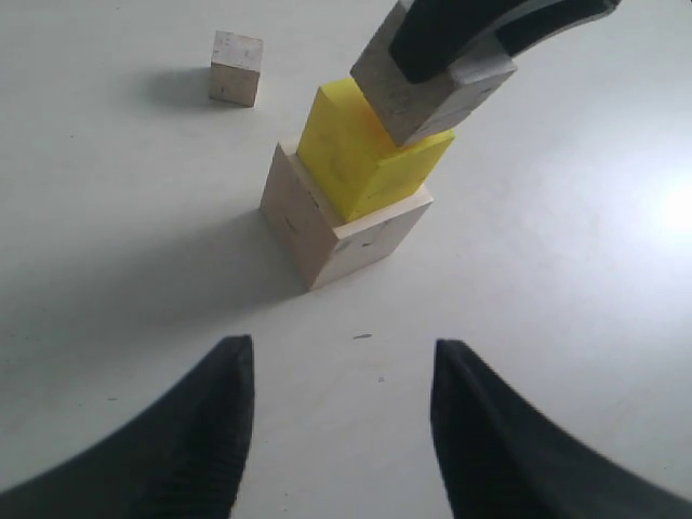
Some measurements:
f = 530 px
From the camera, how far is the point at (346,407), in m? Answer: 0.348 meters.
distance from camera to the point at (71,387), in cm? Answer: 31.0 centimeters.
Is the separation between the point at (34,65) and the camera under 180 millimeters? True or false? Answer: False.
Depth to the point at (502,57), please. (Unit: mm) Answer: 241 millimeters.
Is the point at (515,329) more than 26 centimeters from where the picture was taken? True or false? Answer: True.
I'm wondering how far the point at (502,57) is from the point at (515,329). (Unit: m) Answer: 0.241 meters.
